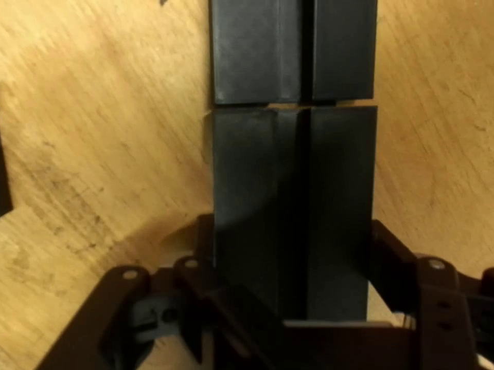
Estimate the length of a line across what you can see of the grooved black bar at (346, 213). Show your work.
True span ≈ 2.5 cm
Opposite edges: (309, 212), (371, 214)
Span in pixels = √((371 − 309)² + (214 − 212)²) = 62 px
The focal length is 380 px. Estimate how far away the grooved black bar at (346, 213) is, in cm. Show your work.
Depth = focal length × true span ÷ span in pixels = 380 × 2.5 ÷ 62 = 15.3 cm
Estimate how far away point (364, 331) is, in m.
0.094
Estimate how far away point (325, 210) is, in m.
0.149
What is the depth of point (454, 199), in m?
0.180
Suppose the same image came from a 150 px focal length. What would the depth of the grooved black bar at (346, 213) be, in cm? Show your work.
Depth = focal length × true span ÷ span in pixels = 150 × 2.5 ÷ 62 = 6.0 cm
